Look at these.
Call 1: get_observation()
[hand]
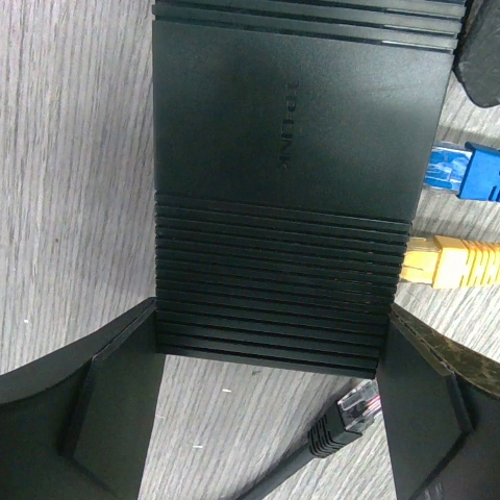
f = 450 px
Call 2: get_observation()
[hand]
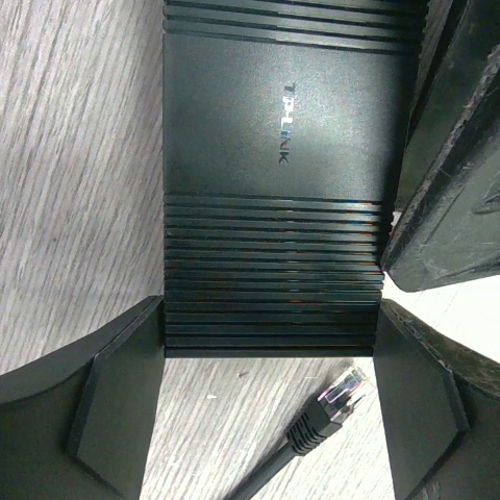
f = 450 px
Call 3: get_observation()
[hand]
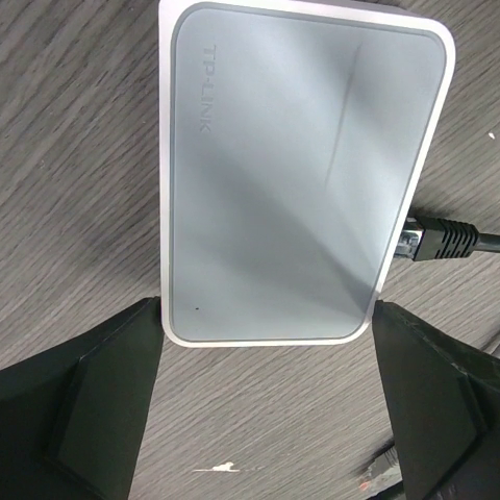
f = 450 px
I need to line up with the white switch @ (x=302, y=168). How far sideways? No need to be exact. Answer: 0.01 m right.
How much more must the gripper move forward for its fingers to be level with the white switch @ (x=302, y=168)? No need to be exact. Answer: Around 0.01 m.
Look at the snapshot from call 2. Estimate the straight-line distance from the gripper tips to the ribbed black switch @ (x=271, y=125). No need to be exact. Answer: Around 0.06 m.
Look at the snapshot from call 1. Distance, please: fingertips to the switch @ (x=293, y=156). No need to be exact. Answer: Around 0.06 m.
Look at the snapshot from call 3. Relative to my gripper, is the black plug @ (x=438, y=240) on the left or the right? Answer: Right.
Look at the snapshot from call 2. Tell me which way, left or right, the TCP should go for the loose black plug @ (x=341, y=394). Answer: Right.
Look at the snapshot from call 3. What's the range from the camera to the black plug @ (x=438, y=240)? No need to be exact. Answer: Around 0.15 m.
